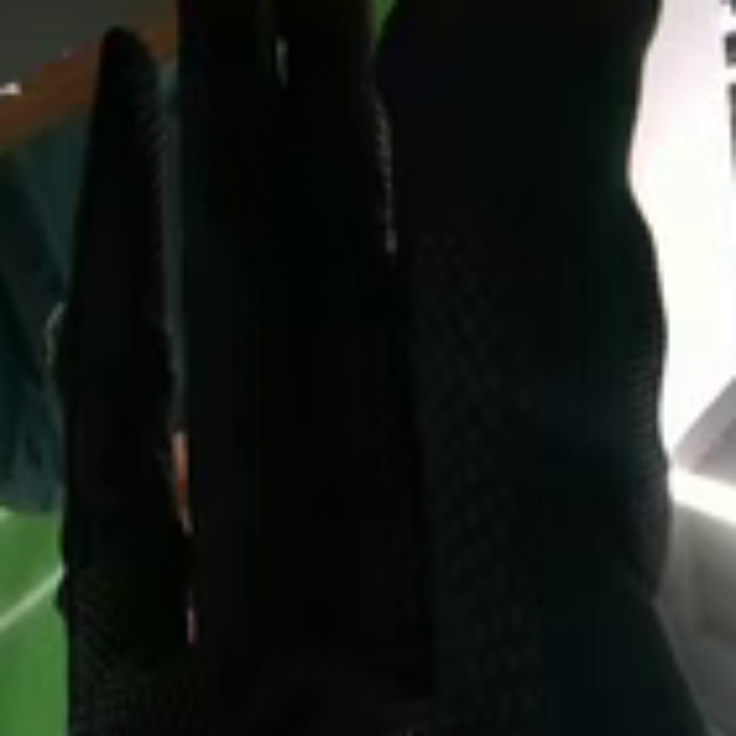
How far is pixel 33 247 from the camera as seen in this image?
627 millimetres

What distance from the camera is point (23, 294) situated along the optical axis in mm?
636

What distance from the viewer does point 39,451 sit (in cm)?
68.4

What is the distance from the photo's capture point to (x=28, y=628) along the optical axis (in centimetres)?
110.3

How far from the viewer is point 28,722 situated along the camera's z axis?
3.632 ft

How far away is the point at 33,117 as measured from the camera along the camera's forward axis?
28.1 centimetres
